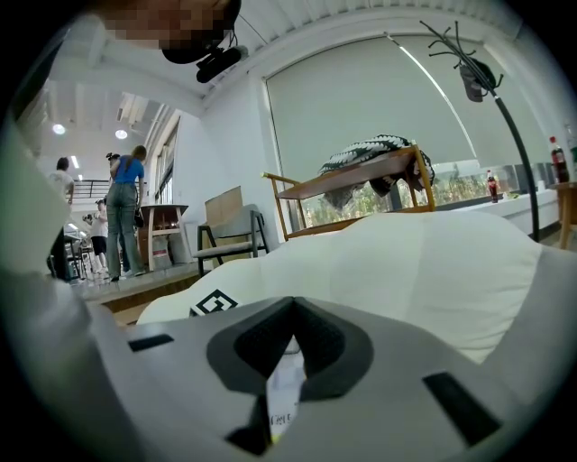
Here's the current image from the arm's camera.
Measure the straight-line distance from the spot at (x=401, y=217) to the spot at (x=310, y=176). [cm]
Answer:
About 103.1 cm.
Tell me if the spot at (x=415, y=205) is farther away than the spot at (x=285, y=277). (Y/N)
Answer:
Y.
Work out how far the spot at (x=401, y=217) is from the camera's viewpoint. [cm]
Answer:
About 29.7 cm.
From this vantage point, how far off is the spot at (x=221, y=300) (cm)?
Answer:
About 21.0 cm.
